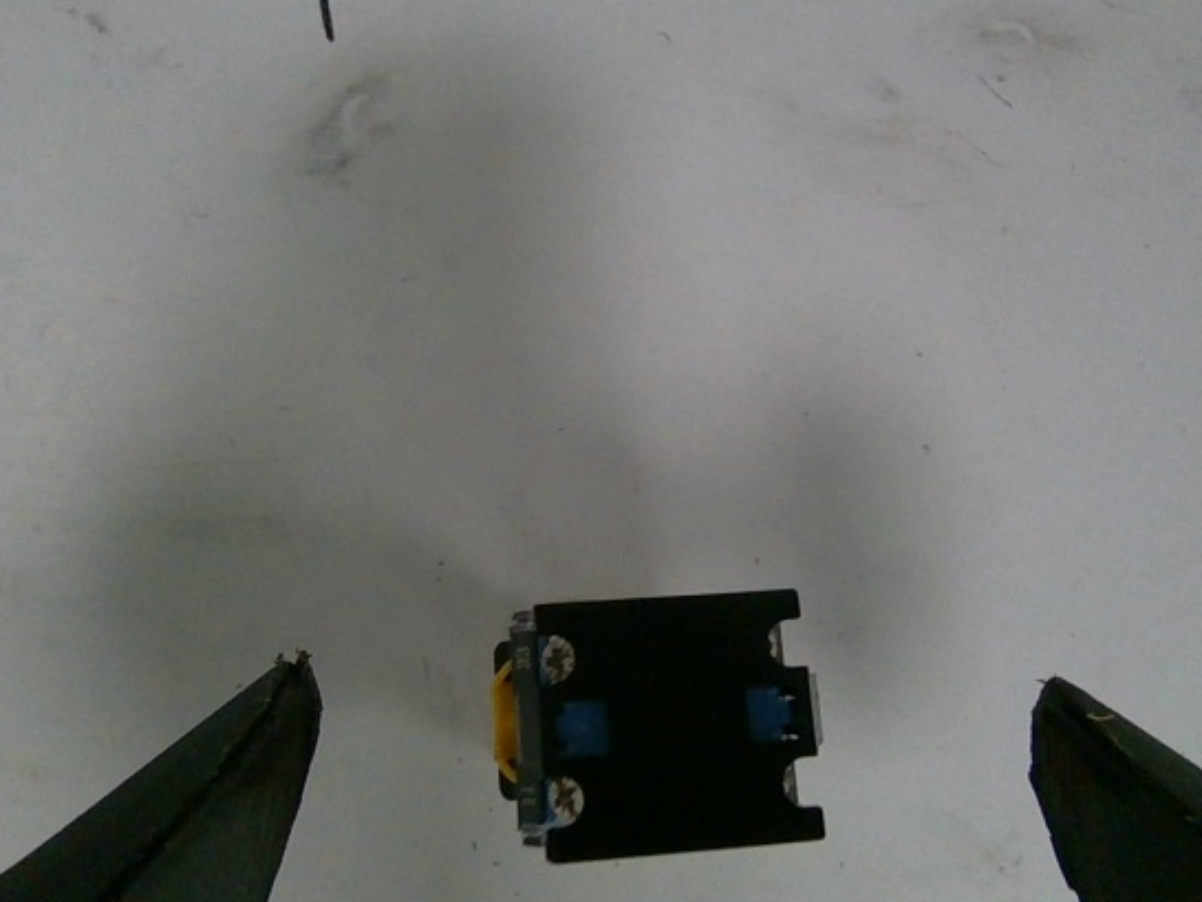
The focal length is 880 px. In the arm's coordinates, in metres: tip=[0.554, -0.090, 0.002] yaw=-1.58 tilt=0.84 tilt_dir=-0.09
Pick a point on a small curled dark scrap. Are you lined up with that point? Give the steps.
Small curled dark scrap: pixel (325, 7)
Going straight down, the gripper lands at: (651, 675)
Error right in the image ≈ -0.066 m
Error up in the image ≈ 0.158 m
Image right, in the arm's axes = (cos(yaw), sin(yaw)) = (cos(-1.58), sin(-1.58)) = (-0.009, -1.000)
Image up, in the arm's axes = (-sin(yaw), cos(yaw)) = (1.000, -0.009)
Move = error right × image right + error up × image up = -0.066 × (-0.009, -1.000) + 0.158 × (1.000, -0.009) = (0.159, 0.065) m
Goal = tip + move = (0.554, -0.090) + (0.159, 0.065) = (0.713, -0.025) m
Length of the move = √(0.159² + 0.065²) = 0.172 m
Lined up (within 0.02 m)? 0.172 ≥ 0.02, so no
